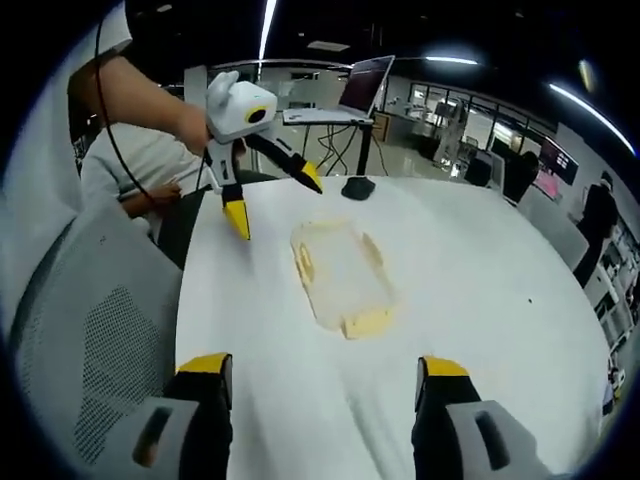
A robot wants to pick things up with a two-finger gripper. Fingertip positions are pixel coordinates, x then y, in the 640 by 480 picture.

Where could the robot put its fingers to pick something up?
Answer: [[292, 270], [317, 266]]

